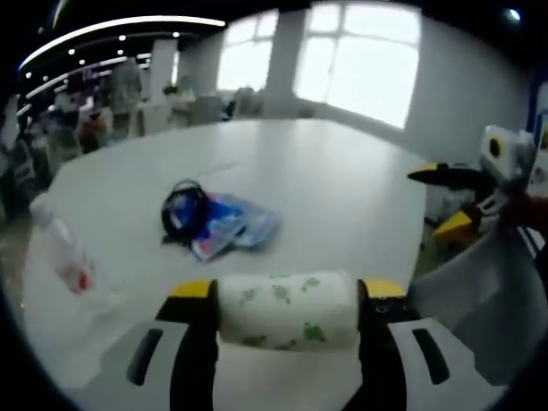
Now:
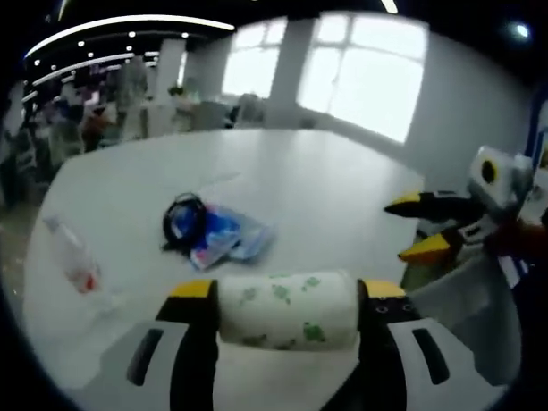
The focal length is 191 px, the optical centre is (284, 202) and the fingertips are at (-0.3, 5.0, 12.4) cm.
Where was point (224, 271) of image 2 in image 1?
[228, 264]
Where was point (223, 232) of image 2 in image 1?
[227, 219]
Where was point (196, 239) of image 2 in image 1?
[197, 228]
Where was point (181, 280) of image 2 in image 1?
[180, 279]
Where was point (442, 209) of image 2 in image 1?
[457, 179]
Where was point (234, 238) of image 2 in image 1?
[239, 224]
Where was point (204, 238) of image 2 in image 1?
[205, 226]
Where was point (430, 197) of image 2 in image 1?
[445, 167]
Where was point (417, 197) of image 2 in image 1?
[434, 166]
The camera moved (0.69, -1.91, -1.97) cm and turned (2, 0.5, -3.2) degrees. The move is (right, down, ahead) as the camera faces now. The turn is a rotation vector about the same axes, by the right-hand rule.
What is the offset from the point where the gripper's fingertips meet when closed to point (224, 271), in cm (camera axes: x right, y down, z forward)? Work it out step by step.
In image 1: (228, 264)
Lens distortion: small
Corrected for the turn = (228, 264) rotated by (-2, -0.5, 3.2) degrees = (222, 268)
Disparity in y = 268 - 271 = -3 px, too small to triangulate
Depth by eye ≈ 30.0 cm
Right of the camera ≈ -10.3 cm
Down from the camera ≈ 11.7 cm
Offset = (right, down, depth) - fingertips = (-10.3, 11.7, 30.0) - (-0.3, 5.0, 12.4) = (-10.0, 6.7, 17.6) cm
Would the fingertips close on that exact spot? no
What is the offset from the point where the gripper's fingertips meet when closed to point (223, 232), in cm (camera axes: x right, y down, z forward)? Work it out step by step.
In image 1: (227, 219)
Lens distortion: small
Corrected for the turn = (227, 219) rotated by (-2, -0.5, 3.2) degrees = (224, 223)
Disparity in y = 223 - 232 = -9 px, too small to triangulate
Depth by eye ≈ 31.1 cm
Right of the camera ≈ -10.4 cm
Down from the camera ≈ 5.1 cm
Offset = (right, down, depth) - fingertips = (-10.4, 5.1, 31.1) - (-0.3, 5.0, 12.4) = (-10.1, 0.1, 18.7) cm
Would the fingertips close on that exact spot? no
